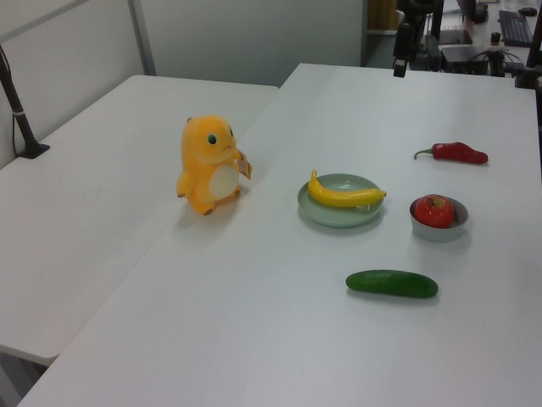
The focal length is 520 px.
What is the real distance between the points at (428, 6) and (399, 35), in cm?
7.1
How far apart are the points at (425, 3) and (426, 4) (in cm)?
0.3
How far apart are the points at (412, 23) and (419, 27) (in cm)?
2.5
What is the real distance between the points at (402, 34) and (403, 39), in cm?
0.9
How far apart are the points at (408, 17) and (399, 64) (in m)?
0.085
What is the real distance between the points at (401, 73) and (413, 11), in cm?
11.2
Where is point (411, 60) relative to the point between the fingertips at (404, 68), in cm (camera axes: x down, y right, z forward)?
-2.3, 2.2, 3.0
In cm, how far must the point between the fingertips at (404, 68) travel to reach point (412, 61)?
4.4
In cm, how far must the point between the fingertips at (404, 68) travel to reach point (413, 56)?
4.5
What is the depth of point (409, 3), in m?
0.934
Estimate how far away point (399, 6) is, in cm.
95.2
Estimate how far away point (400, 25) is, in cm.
93.3
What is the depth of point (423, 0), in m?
0.924
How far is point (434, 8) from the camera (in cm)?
94.5
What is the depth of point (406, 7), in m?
0.940
